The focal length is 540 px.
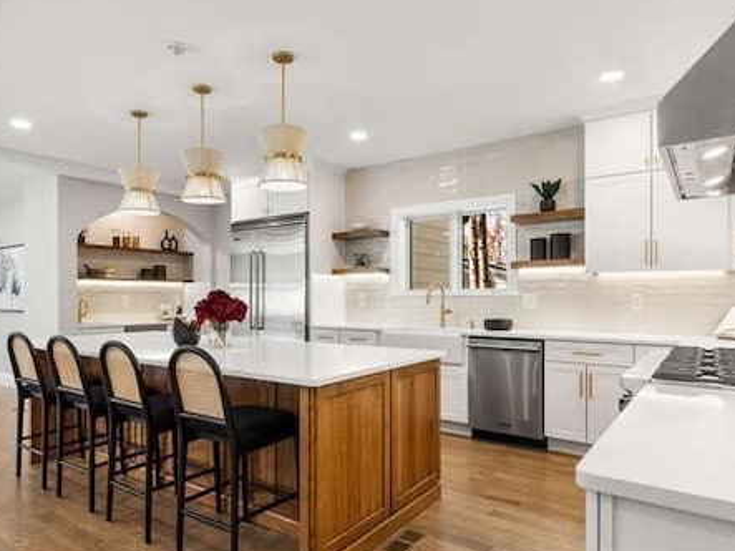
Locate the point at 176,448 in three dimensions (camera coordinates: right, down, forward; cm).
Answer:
(-97, 88, 273)

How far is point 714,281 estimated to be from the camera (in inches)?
164

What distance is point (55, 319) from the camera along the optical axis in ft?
19.6

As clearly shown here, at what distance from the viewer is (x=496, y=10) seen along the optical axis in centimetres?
280

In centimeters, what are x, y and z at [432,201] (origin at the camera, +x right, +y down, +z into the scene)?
(65, -75, 558)

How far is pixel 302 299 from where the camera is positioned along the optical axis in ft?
18.5

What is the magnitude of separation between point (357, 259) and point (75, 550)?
392cm

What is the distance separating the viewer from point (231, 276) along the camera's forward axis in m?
6.28

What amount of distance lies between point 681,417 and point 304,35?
103 inches

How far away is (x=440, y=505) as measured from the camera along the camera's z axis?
3.18m

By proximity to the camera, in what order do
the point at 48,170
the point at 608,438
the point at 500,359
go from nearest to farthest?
the point at 608,438
the point at 500,359
the point at 48,170

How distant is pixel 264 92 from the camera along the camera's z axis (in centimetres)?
388

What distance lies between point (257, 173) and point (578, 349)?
3.95 meters

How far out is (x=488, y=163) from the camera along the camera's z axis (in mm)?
5246

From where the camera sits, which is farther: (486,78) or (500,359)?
(500,359)

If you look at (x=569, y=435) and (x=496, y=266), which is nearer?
(x=569, y=435)

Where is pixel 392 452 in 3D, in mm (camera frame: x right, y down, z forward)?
(127, 923, 2842)

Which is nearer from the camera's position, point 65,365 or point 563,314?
point 65,365

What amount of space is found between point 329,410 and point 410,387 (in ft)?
2.36

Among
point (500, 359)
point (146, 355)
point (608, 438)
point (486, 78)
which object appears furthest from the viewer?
point (500, 359)

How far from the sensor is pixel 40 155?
5.59m

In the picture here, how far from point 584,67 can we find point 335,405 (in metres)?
2.66

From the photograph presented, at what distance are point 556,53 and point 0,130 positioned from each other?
4.58 meters
